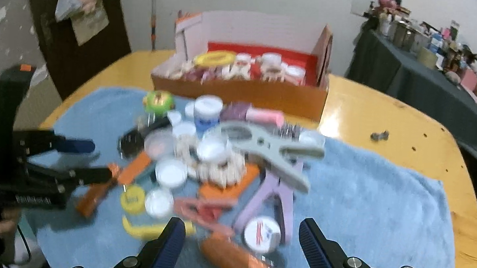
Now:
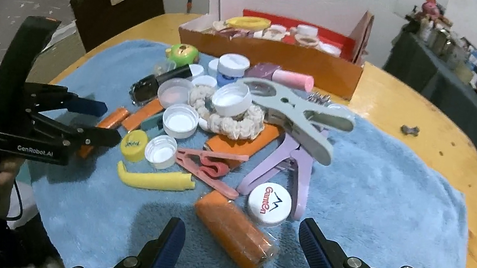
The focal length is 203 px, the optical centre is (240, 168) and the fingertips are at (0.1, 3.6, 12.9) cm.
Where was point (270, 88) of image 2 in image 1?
[246, 131]
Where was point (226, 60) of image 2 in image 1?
[201, 106]
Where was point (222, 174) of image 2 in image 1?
[218, 217]
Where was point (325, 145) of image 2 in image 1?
[302, 178]
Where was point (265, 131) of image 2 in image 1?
[248, 173]
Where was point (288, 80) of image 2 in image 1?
[261, 119]
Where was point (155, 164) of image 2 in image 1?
[156, 216]
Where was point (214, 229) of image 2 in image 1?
[220, 265]
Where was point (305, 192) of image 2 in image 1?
[290, 220]
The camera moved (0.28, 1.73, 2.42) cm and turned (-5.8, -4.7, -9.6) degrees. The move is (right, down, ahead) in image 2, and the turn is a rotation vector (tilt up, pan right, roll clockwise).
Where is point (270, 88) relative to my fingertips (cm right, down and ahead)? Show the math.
Same point in image 1: (246, 131)
Lens distortion: too large to triangulate
Depth by eye ≈ 17.4 cm
Right of the camera ≈ 2.7 cm
Down from the camera ≈ -7.3 cm
Offset = (right, down, depth) − fingertips = (2.7, -7.3, 17.4) − (0.1, 3.6, 12.9) = (2.6, -10.9, 4.5) cm
Between the fingers? no
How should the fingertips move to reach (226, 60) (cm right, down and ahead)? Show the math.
Same point in image 1: (201, 106)
Lens distortion: too large to triangulate
Depth by eye ≈ 21.8 cm
Right of the camera ≈ -1.6 cm
Down from the camera ≈ -12.9 cm
Offset = (right, down, depth) − fingertips = (-1.6, -12.9, 21.8) − (0.1, 3.6, 12.9) = (-1.7, -16.5, 8.9) cm
Between the fingers? no
